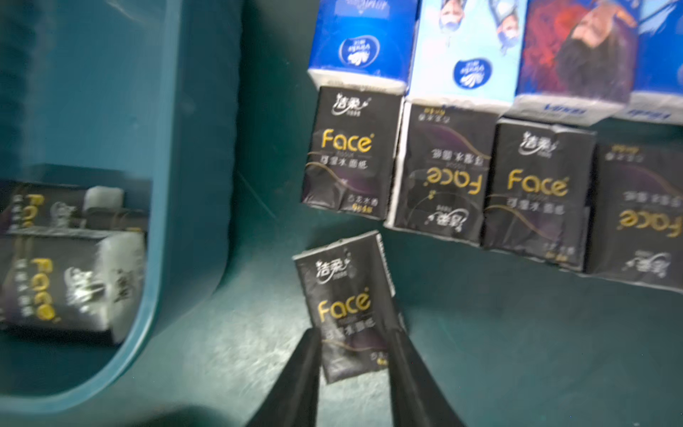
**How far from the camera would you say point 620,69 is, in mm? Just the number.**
115

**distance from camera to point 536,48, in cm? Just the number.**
11.9

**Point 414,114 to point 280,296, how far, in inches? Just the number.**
4.9

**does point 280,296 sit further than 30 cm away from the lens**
No

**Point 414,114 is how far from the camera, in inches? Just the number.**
4.9

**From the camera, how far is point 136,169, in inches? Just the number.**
6.1

